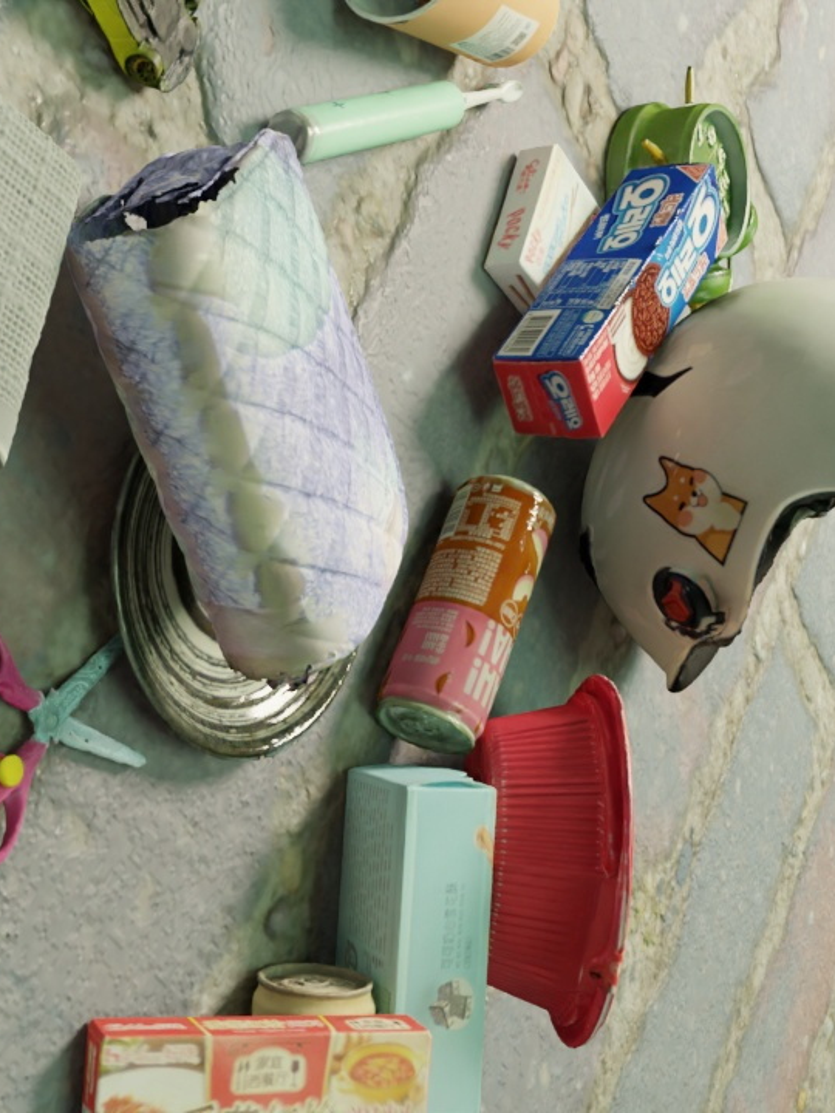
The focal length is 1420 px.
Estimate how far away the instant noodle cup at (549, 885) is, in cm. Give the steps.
Endpoints: (542, 708), (577, 1047)
Physical span ~ 18.0 cm
Apparent span = sqrt((577 - 542)**2 + (1047 - 708)**2) = 341 px
Distance = focal length * physical span / apparent span = 1420 * 18.0 / 341 = 75.0 cm
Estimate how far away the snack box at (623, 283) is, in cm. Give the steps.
Endpoints: (703, 163), (522, 434)
Physical span ~ 19.0 cm
Apparent span = sqrt((703 - 522)**2 + (434 - 163)**2) = 326 px
Distance = focal length * physical span / apparent span = 1420 * 19.0 / 326 = 82.8 cm
